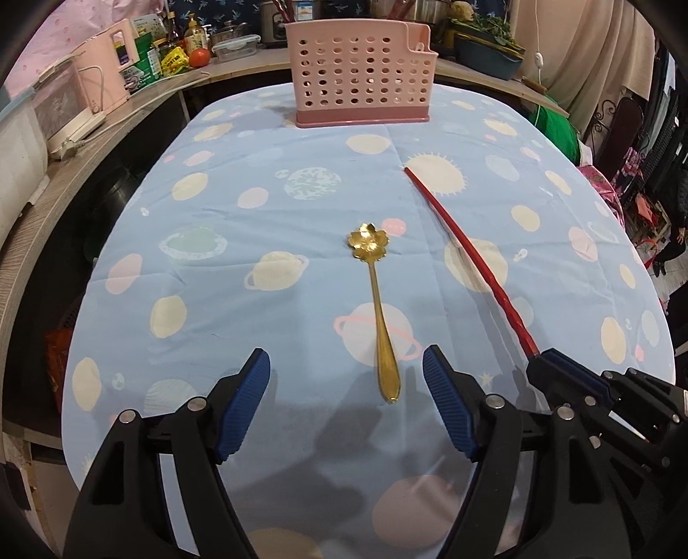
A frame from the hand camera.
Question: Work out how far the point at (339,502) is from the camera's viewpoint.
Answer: 102 mm.

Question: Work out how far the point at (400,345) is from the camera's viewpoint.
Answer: 150 mm.

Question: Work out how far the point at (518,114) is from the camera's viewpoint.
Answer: 405 mm.

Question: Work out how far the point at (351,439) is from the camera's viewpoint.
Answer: 122 mm.

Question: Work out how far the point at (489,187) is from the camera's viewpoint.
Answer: 229 mm.

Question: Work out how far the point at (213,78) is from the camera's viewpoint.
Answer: 432 mm.

